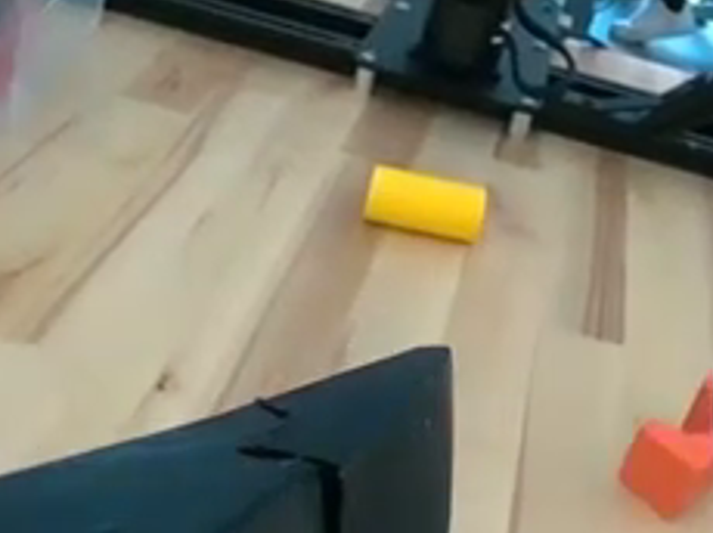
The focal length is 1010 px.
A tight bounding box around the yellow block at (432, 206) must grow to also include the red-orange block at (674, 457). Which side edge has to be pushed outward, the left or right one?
right
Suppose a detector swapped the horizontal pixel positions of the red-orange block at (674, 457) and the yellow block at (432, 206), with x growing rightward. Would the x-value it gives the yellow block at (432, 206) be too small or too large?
too large
